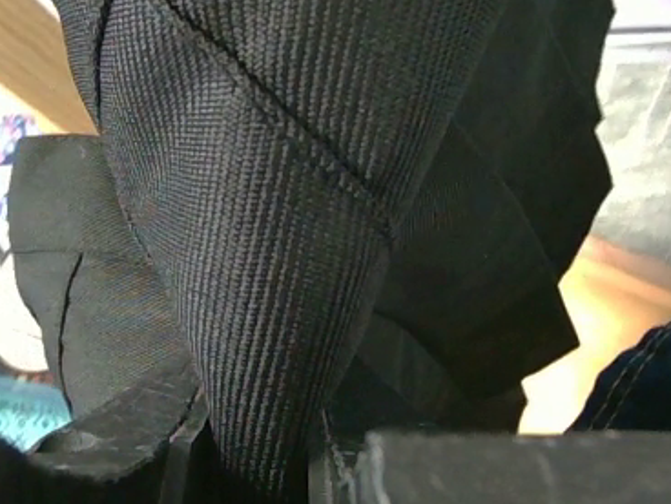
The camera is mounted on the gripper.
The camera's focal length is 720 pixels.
Q1. Which one is closer up, the skirt located at column 248, row 154 or the surface at column 496, row 475? Tell me briefly.
A1. I'd say the surface at column 496, row 475.

Q2. the depth at the surface at column 358, row 371 (cm)? Tell me briefly.
A2. Somewhere near 10.2 centimetres.

Q3. For the log: distance between the skirt located at column 248, row 154 and the surface at column 358, row 371 (cm)? Tell me briefly.
A3. Best guess: 3.7 centimetres.

Q4. Judge whether the surface at column 223, row 488 lies more than 18 centimetres away from the camera.
A4. no

Q5. For this image, determine the depth of the surface at column 263, row 33. (Unit: cm) Tell me briefly.
A5. Somewhere near 8.0 centimetres.

